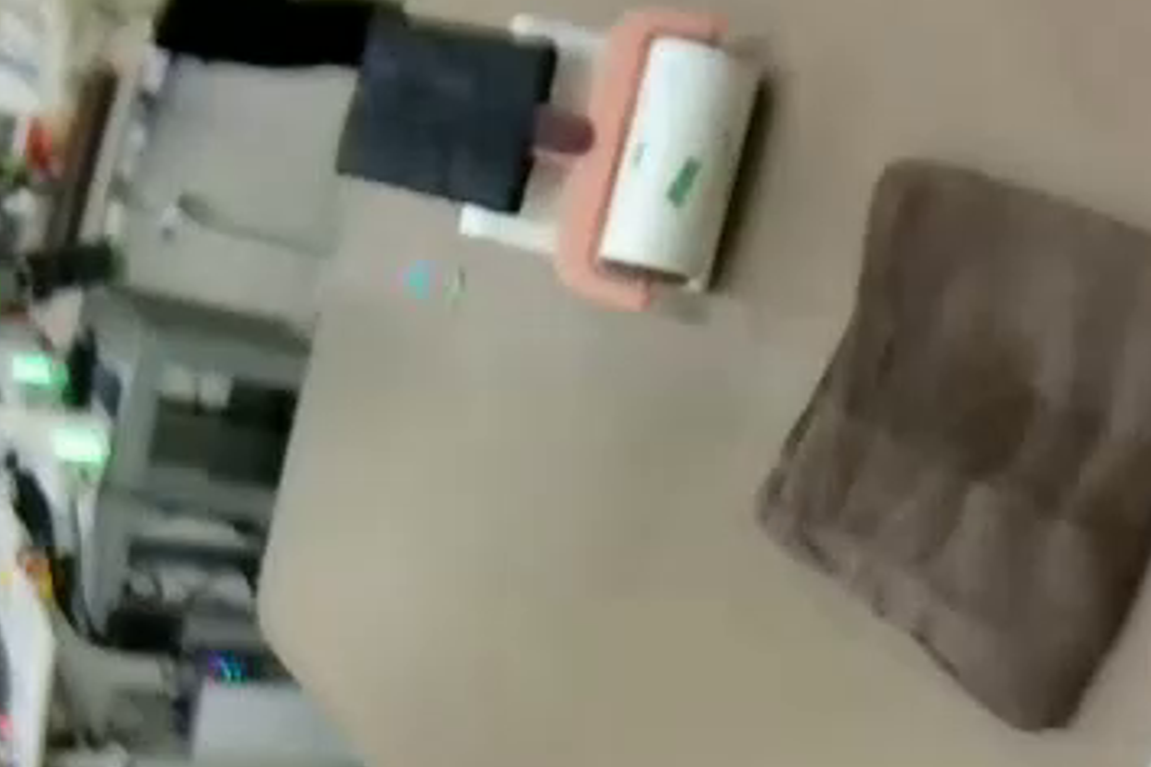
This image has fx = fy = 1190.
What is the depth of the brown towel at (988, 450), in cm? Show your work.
Actual size ≈ 15.4 cm
Edge pixels: (914, 635), (1083, 213)
Size in the image = √((1083 - 914)² + (635 - 213)²) = 455 px
Depth = focal length · actual size / size in the image = 1190 · 15.4 / 455 = 40.3 cm
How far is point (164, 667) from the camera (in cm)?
220.9
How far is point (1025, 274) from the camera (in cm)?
37.9
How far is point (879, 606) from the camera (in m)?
0.410
